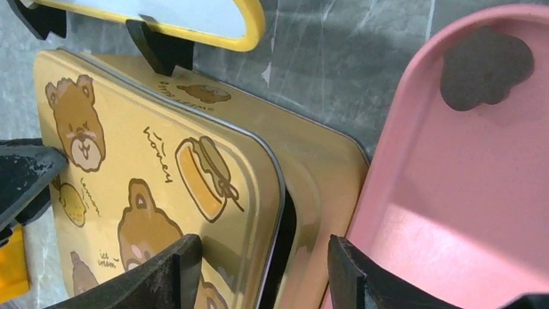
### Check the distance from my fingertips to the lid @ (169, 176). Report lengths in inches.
1.9

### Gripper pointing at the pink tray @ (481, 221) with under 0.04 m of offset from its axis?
No

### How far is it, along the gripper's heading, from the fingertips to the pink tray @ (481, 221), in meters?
0.005

